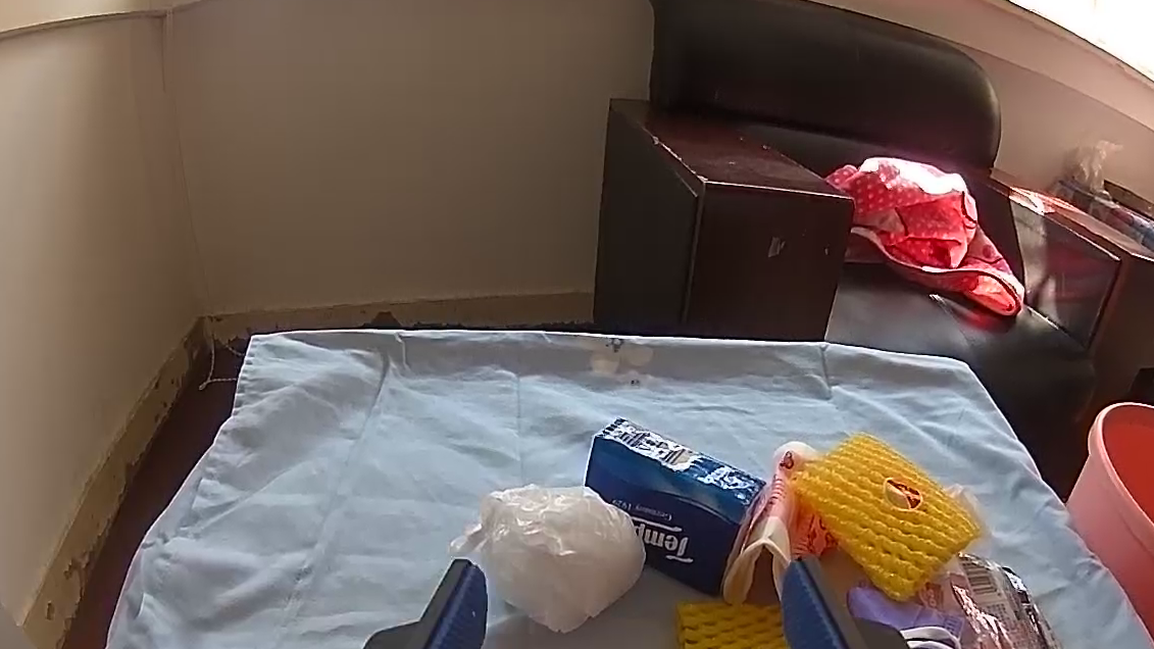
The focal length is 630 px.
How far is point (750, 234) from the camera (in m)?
0.642
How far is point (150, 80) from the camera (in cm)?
82.7
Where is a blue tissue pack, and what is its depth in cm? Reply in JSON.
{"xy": [685, 500], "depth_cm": 25.5}
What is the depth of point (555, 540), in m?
0.224
